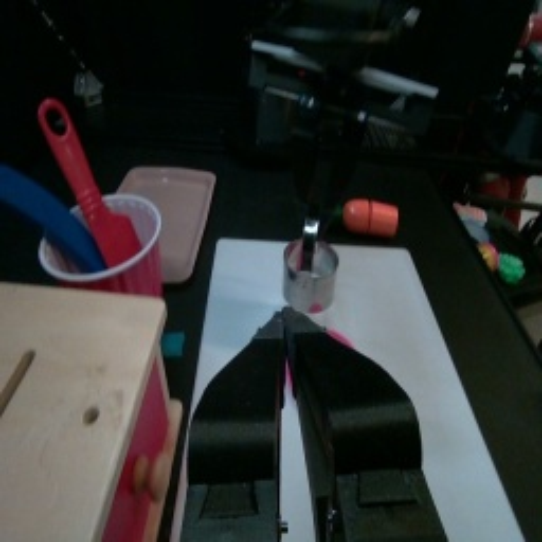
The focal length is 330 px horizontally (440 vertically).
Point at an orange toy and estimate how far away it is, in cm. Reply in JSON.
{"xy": [371, 214], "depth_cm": 45.8}
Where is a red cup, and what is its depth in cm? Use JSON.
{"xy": [138, 278], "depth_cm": 26.8}
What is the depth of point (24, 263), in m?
0.42
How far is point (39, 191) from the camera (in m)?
0.27
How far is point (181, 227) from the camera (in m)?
0.47
